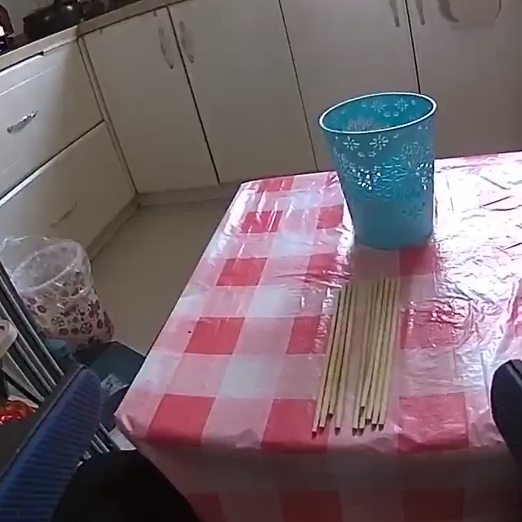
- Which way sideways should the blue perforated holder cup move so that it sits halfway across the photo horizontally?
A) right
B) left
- B
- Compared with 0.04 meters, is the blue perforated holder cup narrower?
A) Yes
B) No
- B
